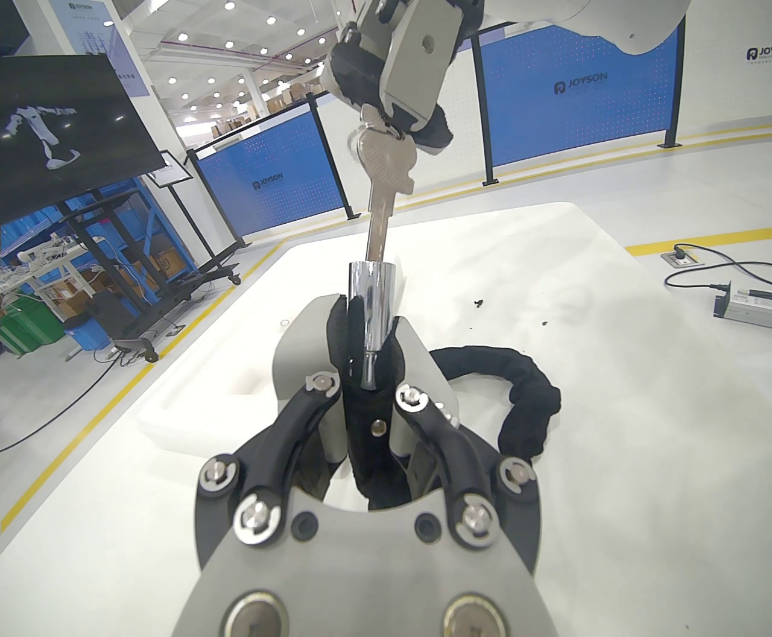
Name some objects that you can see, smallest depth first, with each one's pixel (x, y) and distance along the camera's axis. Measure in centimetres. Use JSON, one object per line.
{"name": "blue barrier panel", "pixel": [553, 88], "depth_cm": 217.8}
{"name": "cardboard box", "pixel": [66, 289], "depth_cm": 220.6}
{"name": "blue plastic bin", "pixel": [86, 332], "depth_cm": 220.8}
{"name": "cardboard box", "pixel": [75, 306], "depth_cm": 224.5}
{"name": "black sign stand", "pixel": [174, 173], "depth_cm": 244.4}
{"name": "cardboard box", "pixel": [169, 261], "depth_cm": 275.9}
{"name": "blue barrier panel", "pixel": [280, 174], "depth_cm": 305.1}

